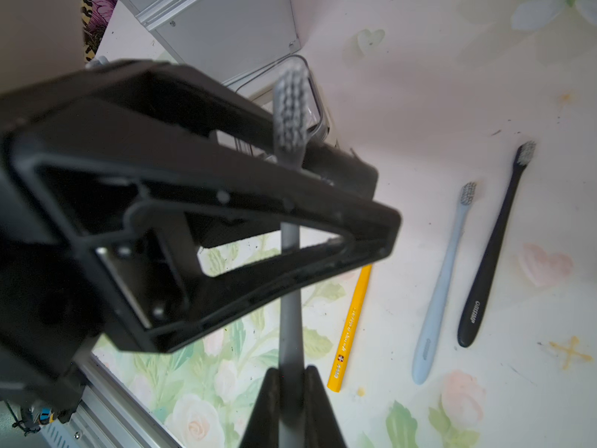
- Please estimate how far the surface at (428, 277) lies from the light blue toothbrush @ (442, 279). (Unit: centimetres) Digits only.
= 1.2
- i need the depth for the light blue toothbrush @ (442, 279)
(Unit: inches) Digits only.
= 9.8
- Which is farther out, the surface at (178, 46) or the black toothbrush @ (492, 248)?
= surface at (178, 46)
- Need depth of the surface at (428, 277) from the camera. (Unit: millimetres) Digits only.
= 255
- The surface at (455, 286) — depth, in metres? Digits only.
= 0.246
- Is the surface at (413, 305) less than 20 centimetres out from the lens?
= No
